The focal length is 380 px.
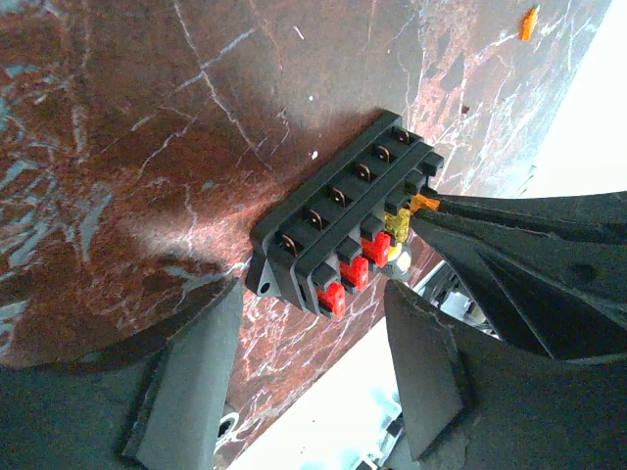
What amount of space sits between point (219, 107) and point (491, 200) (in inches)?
4.31

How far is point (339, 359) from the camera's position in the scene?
31.8 centimetres

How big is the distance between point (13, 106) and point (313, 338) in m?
0.21

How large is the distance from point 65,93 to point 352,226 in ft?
0.33

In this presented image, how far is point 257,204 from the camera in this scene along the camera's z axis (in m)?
0.14

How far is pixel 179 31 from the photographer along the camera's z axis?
9.0 cm

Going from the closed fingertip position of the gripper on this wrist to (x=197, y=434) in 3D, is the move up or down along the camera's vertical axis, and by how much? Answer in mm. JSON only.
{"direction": "down", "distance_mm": 30}

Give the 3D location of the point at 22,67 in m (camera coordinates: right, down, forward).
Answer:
(-0.055, -0.032, 0.071)

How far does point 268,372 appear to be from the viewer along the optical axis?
0.22 metres

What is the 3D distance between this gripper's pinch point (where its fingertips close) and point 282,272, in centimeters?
0.7

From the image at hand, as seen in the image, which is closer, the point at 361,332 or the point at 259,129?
the point at 259,129

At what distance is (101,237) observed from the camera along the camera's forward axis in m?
0.10

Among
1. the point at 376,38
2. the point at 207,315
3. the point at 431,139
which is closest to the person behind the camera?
the point at 207,315

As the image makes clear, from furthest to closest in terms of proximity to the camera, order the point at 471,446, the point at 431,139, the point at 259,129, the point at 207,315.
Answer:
1. the point at 431,139
2. the point at 259,129
3. the point at 207,315
4. the point at 471,446

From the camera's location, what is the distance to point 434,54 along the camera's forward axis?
0.19 metres

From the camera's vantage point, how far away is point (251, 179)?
0.13 m

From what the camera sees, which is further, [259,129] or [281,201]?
[281,201]

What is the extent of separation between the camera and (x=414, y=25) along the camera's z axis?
0.542ft

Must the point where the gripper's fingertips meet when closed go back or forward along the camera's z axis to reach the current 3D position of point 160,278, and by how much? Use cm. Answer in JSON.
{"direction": "back", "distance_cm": 2.7}

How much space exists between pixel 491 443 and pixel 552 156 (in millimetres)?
706

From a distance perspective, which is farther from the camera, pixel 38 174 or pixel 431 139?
pixel 431 139

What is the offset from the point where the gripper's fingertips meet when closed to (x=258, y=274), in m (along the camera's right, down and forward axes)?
(-0.017, -0.002, 0.005)

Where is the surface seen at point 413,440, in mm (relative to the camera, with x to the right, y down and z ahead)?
(27, 55, 102)

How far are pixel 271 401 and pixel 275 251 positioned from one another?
0.14 m

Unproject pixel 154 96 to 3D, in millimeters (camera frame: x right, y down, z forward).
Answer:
(-39, -34, 93)

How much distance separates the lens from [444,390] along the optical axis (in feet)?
0.26

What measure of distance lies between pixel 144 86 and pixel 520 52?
30.4cm
